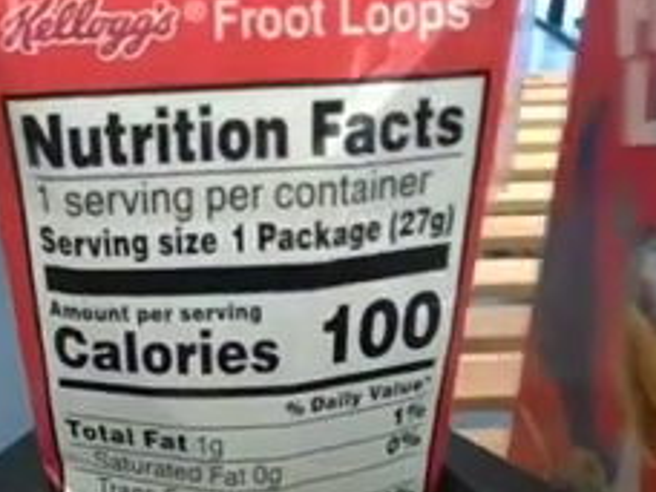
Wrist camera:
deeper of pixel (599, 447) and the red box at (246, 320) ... Pixel (599, 447)
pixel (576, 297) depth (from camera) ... 14.5cm
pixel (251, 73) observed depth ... 7.1cm
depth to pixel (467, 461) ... 9.4cm
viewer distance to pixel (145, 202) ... 7.4cm
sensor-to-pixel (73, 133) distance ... 7.1cm
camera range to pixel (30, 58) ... 6.9cm
